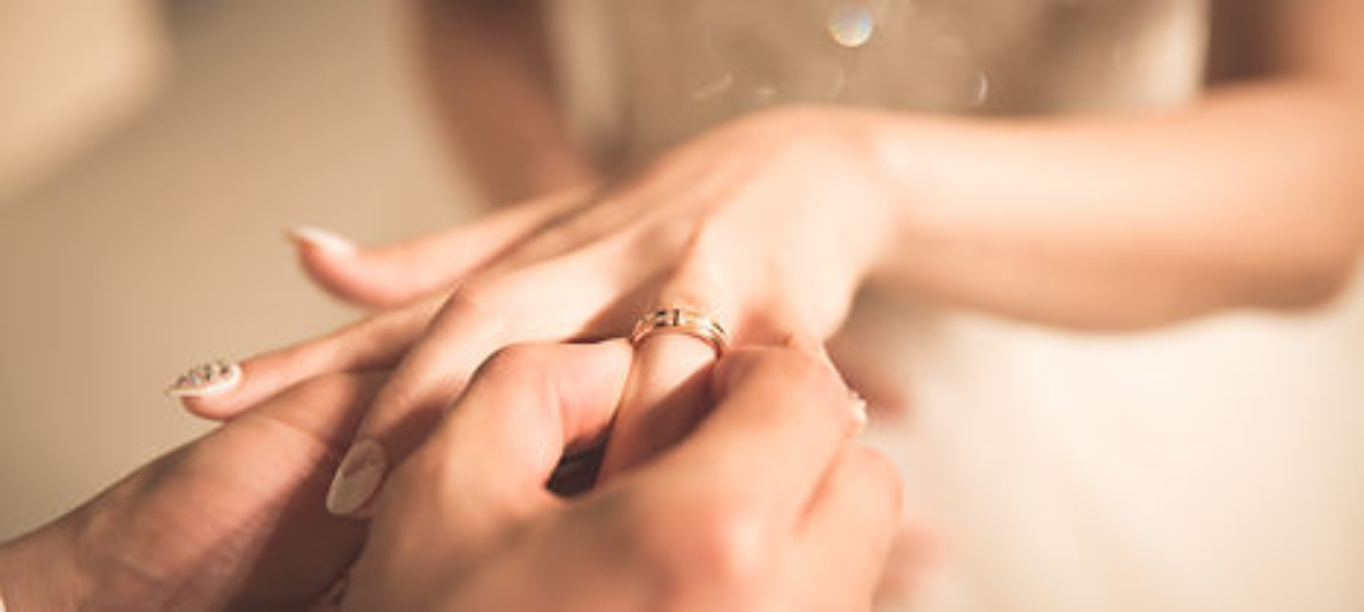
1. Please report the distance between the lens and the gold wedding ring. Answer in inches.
9.4 inches
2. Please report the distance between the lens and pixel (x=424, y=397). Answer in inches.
9.4 inches
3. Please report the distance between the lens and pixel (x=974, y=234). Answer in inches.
12.8 inches
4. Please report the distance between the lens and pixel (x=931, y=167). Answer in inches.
12.4 inches
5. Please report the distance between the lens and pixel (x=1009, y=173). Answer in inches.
12.7 inches
